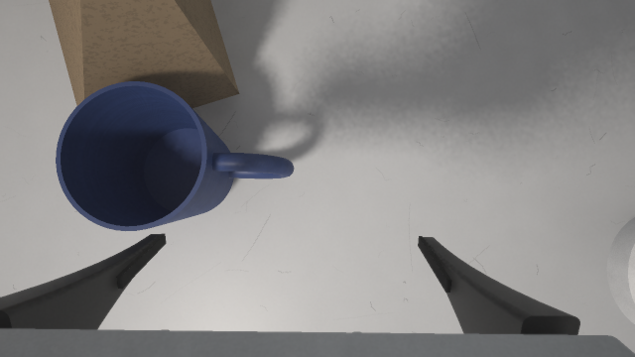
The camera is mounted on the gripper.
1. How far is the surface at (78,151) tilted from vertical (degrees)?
4°
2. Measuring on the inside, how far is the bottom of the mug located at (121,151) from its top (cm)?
7 cm
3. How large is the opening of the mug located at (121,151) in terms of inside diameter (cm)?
7 cm
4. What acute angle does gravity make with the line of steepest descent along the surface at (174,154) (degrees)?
90°
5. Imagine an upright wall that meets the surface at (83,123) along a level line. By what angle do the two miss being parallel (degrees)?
3°
